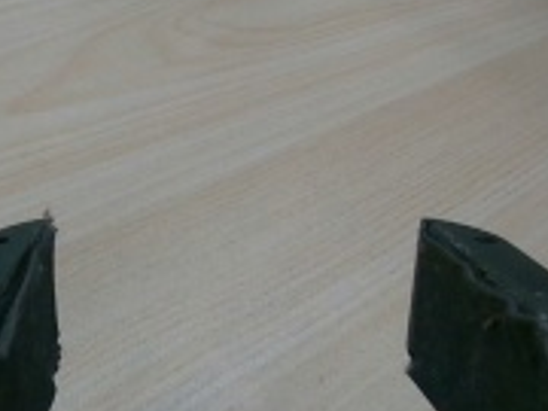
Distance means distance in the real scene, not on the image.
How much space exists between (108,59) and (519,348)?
0.171 m

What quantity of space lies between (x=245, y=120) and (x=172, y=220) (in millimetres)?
52

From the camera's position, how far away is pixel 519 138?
0.778 feet

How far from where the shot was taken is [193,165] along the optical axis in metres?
0.185

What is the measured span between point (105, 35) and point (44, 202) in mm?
85

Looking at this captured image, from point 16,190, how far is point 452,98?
15.7 cm

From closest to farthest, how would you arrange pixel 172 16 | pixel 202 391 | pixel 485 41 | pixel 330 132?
1. pixel 202 391
2. pixel 330 132
3. pixel 172 16
4. pixel 485 41

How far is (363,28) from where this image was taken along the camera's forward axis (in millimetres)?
267

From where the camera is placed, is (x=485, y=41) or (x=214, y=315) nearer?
(x=214, y=315)

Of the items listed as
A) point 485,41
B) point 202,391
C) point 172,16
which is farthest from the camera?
point 485,41

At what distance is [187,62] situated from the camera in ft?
0.726

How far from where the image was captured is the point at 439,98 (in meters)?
0.243

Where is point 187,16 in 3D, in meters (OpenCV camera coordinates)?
(-0.033, -0.070, 0.243)

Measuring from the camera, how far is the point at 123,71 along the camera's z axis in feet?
0.684

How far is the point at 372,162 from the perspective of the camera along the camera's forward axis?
20.7 centimetres

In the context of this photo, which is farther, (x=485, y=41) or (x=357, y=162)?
(x=485, y=41)

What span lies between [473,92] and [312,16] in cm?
6.7

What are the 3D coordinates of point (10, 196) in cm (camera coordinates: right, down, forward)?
(-6.6, -0.2, 15.8)

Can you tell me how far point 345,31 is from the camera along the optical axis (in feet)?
0.857

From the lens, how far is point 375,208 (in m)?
0.192

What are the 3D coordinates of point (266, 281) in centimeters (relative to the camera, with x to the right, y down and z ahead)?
(-0.2, 1.8, 16.1)

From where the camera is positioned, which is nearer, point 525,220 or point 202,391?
point 202,391

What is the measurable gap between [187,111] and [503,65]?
0.137m
